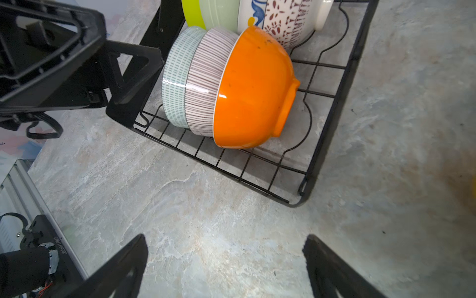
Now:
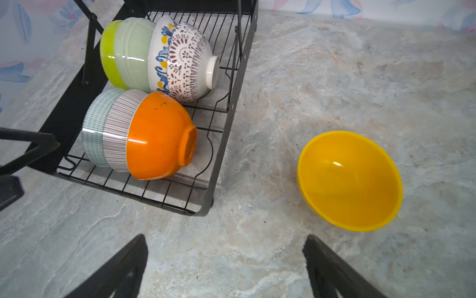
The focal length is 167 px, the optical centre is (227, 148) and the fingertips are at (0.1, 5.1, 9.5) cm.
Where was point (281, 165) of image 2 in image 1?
[424, 154]
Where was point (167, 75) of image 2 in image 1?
[267, 4]
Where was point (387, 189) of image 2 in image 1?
out of view
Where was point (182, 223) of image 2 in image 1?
[258, 206]
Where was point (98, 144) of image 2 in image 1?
[179, 98]
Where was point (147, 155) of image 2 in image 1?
[240, 115]
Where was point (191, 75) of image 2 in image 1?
[301, 3]
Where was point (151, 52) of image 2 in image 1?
out of view
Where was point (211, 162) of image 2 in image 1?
[309, 136]
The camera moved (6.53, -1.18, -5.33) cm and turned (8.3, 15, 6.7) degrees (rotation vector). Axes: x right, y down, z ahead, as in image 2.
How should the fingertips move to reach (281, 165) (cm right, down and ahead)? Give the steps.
Same point in image 1: (424, 154)
Lens distortion: small
Corrected for the turn = (424, 154) rotated by (-8.3, -15, -6.7) degrees = (344, 158)
Shift in x = 344 − 281 = 63 px
Pixels from centre = 344 − 227 = 117 px
Depth = (focal length × move right − pixels from centre × move ahead) / shift = (167 × 6.53 − 117 × (-5.33)) / 63 = (1090.51 − (-623.61)) / 63 = 1714.12 / 63 = 27.2 cm
Right of the camera ≈ 8.8 cm
Down from the camera ≈ 2.5 cm
Offset = (right, down, depth) − fingertips = (8.8, 2.5, 27.2) − (0.1, 5.1, 9.5) = (8.7, -2.6, 17.7) cm
Is that point where the fingertips would close? no
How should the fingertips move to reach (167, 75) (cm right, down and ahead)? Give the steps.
Same point in image 1: (267, 4)
Lens distortion: small
Corrected for the turn = (267, 4) rotated by (-8.3, -15, -6.7) degrees = (207, 43)
Shift in x = 207 − 167 = 40 px
Pixels from centre = 207 − 227 = -20 px
Depth = (focal length × move right − pixels from centre × move ahead) / shift = (167 × 6.53 − (-20) × (-5.33)) / 40 = (1090.51 − 106.6) / 40 = 983.91 / 40 = 24.6 cm
Right of the camera ≈ -8.8 cm
Down from the camera ≈ -10.1 cm
Offset = (right, down, depth) − fingertips = (-8.8, -10.1, 24.6) − (0.1, 5.1, 9.5) = (-8.9, -15.2, 15.1) cm
Is that point where the fingertips would close? no
